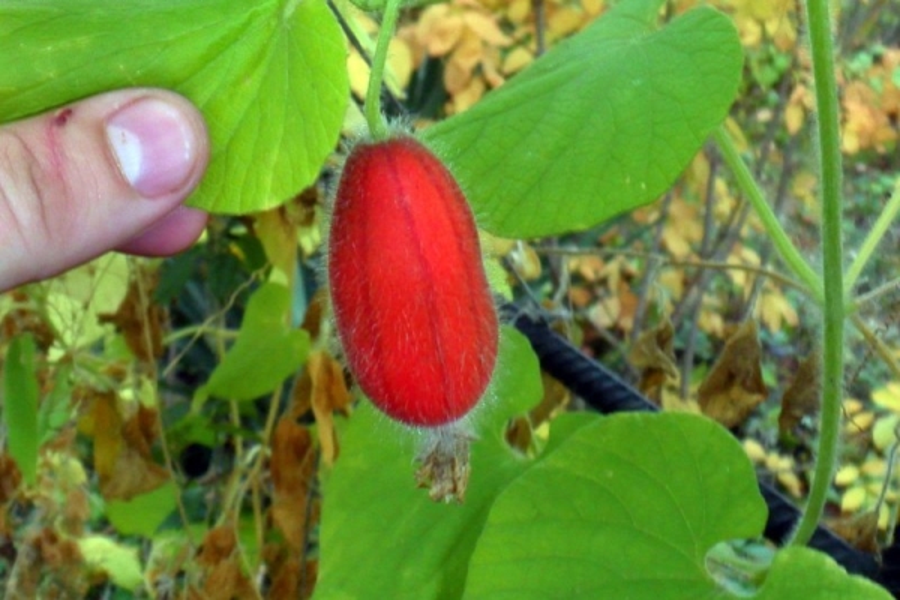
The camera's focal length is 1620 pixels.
The z-distance from the camera to the green leaf @ (260, 350) is 52 centimeters.
Given the red fruit @ (410, 284) and the green stem @ (767, 215), the farther one from the lens is the green stem.
The 3D distance between the withered leaf @ (291, 479) and the dried brown leaf @ (327, 399) comes to 4 centimeters.
Pixel (615, 29) and pixel (230, 257) are 27 centimeters apart.
The segment joining the red fruit @ (410, 284) and the green leaf @ (260, 350) has a length of 18 centimeters.
